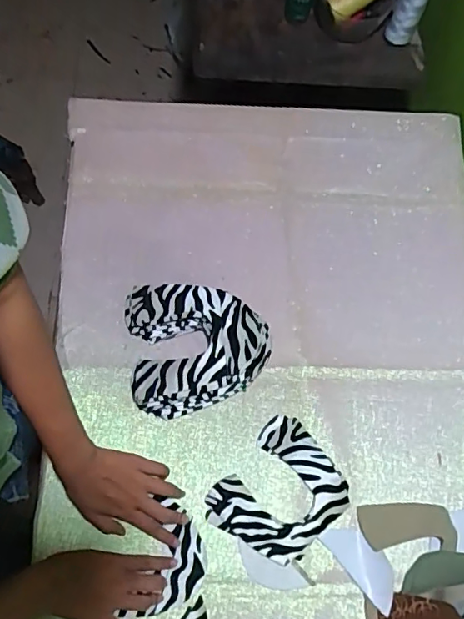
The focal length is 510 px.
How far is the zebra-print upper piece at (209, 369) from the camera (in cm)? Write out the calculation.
Edge pixels: (127, 328), (269, 328)
Real size ≈ 18.4 cm
Apparent size = 269 − 127 = 142 px
Depth = focal length × real size ÷ apparent size = 510 × 18.4 ÷ 142 = 66.1 cm
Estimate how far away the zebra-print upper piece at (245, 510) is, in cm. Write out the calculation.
Edge pixels: (308, 431), (221, 530)
Real size ≈ 16.1 cm
Apparent size = √((308 − 221)² + (530 − 431)²) = 132 px
Depth = focal length × real size ÷ apparent size = 510 × 16.1 ÷ 132 = 62.2 cm
